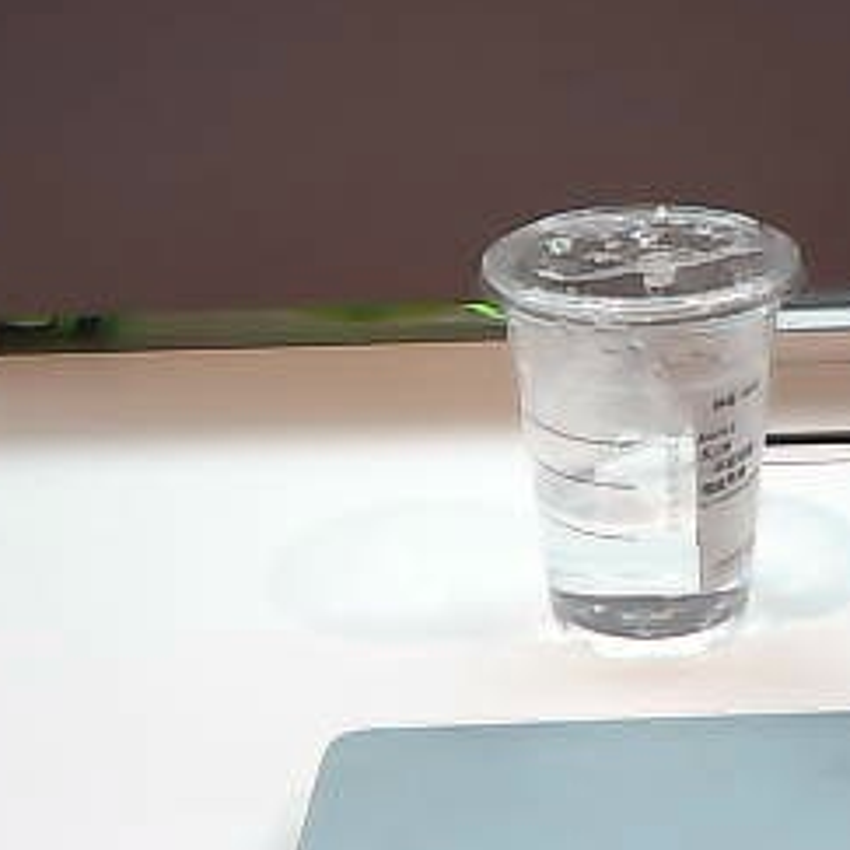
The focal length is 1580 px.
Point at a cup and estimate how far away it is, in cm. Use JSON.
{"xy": [641, 309], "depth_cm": 44.5}
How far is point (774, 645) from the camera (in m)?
0.499
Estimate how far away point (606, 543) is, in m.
0.484
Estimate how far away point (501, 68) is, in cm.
71.8
